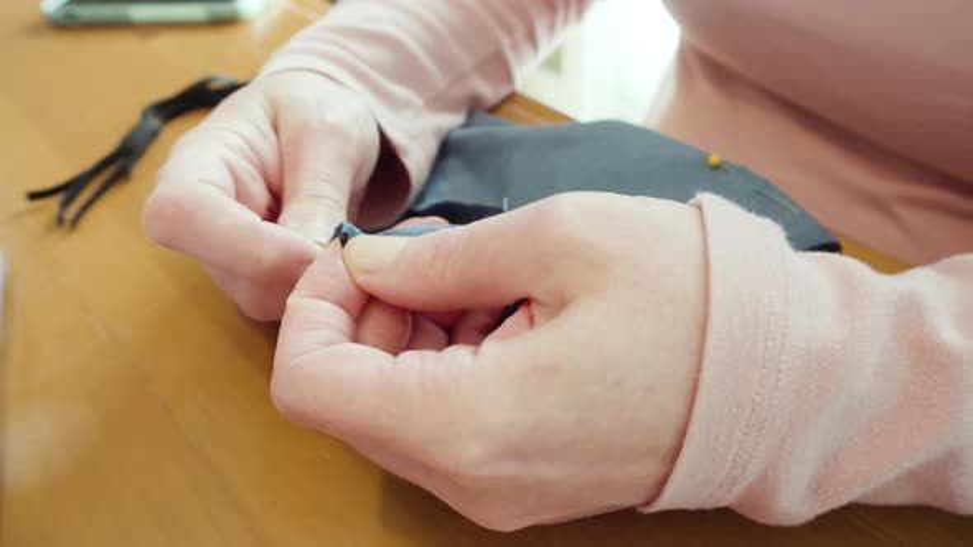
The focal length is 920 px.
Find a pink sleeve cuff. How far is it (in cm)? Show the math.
Location: (734, 356)
Endpoints: (708, 508), (754, 218)
Apparent size = sqrt((754 - 708)**2 + (508 - 218)**2) = 294 px
True size ~ 8.5 cm
Distance = focal length * true size / apparent size = 920 * 8.5 / 294 = 26.6 cm
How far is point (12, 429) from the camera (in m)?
0.37
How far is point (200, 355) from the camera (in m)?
0.38
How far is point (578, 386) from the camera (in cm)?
26.2
